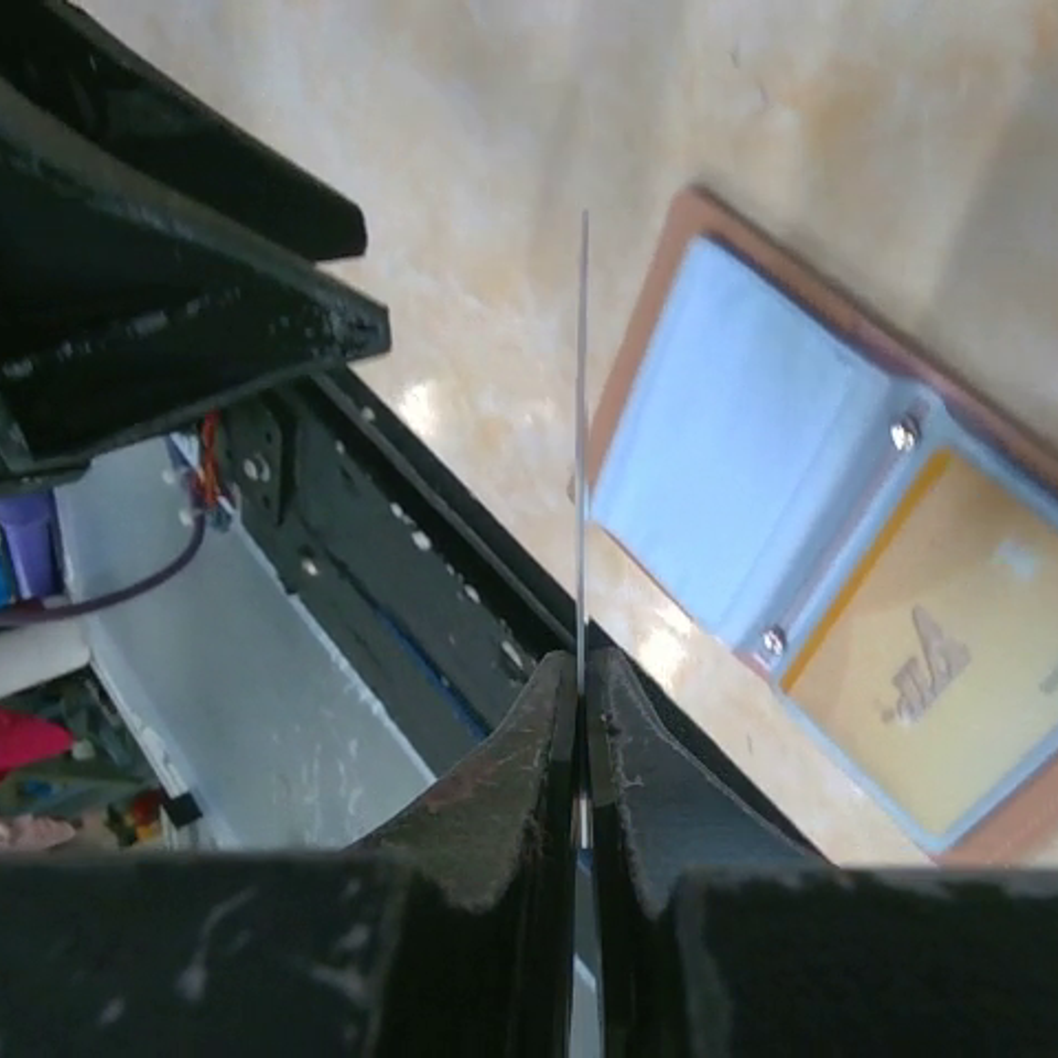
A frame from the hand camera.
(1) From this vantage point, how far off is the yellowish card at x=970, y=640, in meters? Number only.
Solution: 0.212
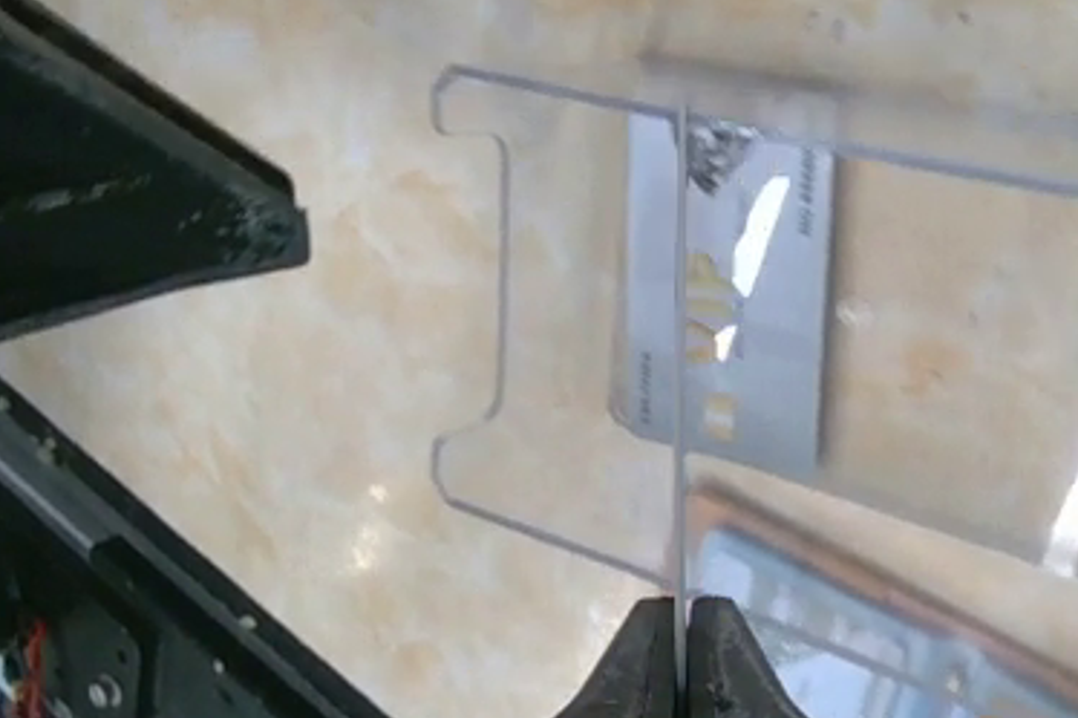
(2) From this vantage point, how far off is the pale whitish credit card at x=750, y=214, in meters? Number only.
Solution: 0.287
